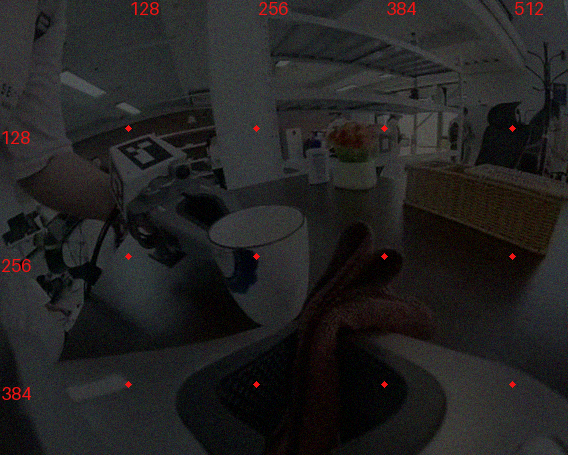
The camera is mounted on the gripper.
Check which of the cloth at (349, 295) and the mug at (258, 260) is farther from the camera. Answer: the mug
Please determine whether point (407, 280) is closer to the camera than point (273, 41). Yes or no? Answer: yes
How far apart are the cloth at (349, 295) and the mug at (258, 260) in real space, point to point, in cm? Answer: 6.4 centimetres
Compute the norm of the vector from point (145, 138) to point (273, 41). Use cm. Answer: 134.5 centimetres
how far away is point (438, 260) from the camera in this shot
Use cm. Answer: 22.1 centimetres
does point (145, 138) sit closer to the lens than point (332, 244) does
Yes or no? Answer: yes
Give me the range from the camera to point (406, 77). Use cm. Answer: 170.2 centimetres
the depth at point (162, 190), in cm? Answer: 21.9 centimetres
